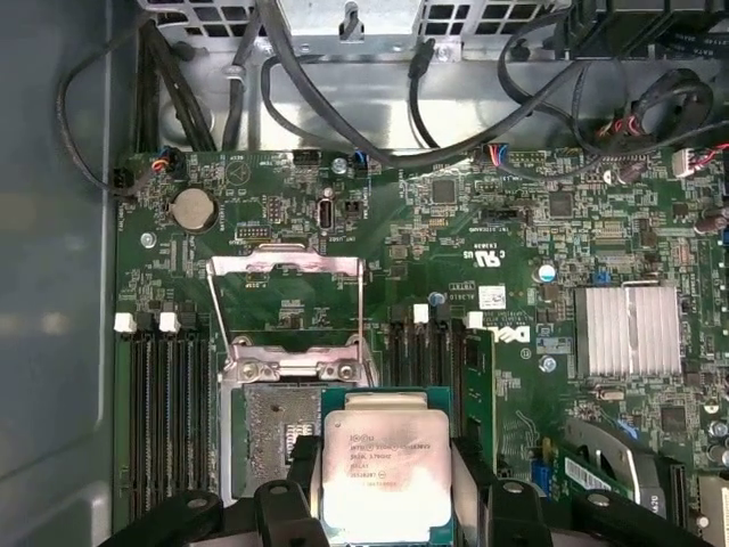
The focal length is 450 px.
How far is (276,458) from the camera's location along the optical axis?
0.213 m

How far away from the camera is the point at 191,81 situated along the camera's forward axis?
0.245 metres

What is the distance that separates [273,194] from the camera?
0.224 m

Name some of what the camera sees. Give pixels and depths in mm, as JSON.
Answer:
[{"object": "cpu cover", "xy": [288, 364], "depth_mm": 209}]

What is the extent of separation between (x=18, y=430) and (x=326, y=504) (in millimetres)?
114

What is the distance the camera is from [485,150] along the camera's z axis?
21.1 centimetres

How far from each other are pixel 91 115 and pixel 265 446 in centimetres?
17.4

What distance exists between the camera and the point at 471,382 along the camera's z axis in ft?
0.665

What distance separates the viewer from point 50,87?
18.0 cm

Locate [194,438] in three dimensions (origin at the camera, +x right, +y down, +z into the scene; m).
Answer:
(-0.080, 0.076, 0.215)

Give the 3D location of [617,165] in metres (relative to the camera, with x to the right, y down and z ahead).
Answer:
(0.129, -0.057, 0.225)

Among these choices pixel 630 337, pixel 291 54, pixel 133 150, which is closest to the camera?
pixel 291 54

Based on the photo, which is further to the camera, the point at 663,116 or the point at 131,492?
the point at 663,116

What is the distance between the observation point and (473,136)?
0.714 ft

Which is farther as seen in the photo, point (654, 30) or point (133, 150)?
point (133, 150)

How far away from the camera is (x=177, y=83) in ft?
0.767

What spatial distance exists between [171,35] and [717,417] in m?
0.333

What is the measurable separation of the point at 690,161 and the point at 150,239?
0.875 ft
